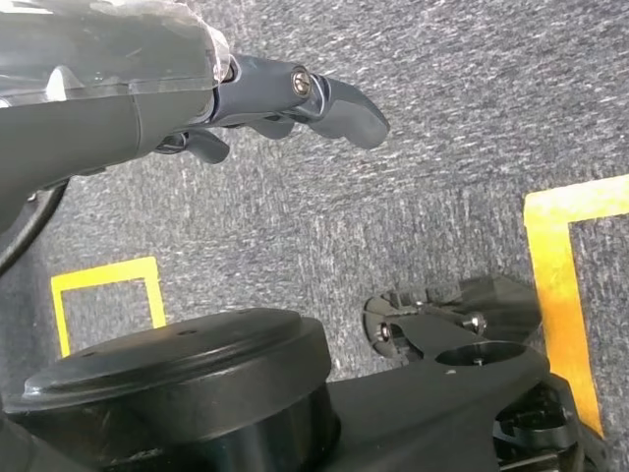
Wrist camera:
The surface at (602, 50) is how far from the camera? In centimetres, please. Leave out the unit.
24.9

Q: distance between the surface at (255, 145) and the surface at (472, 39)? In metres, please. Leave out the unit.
0.179

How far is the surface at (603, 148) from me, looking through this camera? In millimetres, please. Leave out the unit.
251

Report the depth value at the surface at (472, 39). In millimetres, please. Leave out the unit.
279

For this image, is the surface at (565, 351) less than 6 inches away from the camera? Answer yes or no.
No

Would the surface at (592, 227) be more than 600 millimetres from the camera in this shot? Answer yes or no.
No

